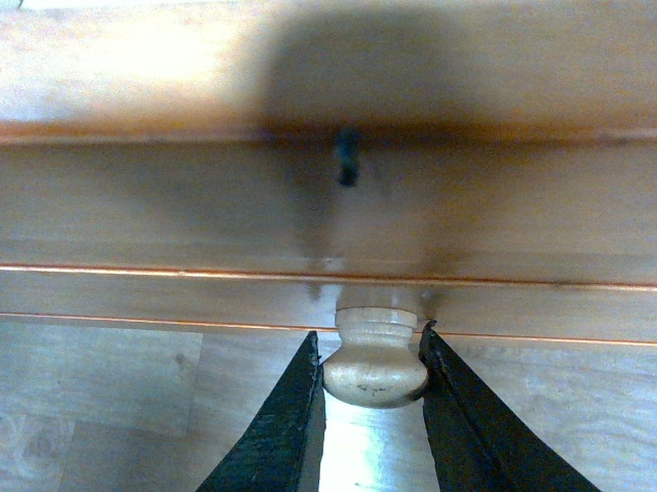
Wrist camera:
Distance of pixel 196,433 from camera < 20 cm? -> nope
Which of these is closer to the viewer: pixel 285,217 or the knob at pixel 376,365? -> pixel 285,217
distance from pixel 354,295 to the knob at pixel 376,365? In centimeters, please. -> 1.6 cm
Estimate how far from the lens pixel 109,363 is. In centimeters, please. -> 44.9 cm
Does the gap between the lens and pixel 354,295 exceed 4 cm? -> yep
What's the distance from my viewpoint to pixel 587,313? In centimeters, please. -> 9.0 cm
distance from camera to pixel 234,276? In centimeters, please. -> 8.1 cm
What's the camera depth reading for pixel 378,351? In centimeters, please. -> 8.4 cm
